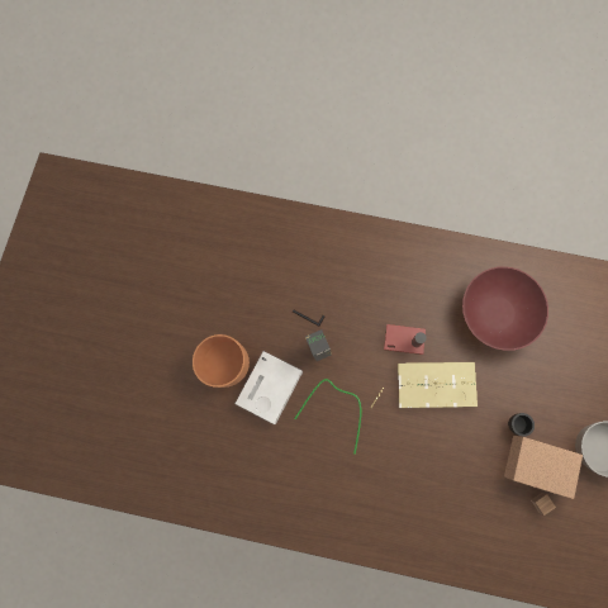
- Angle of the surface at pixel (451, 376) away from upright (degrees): 90
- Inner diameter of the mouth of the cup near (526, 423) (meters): 0.038
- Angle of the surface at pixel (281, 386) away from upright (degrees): 90
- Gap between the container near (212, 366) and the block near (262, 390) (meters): 0.012
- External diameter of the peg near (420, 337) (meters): 0.023
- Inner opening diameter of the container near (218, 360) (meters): 0.100
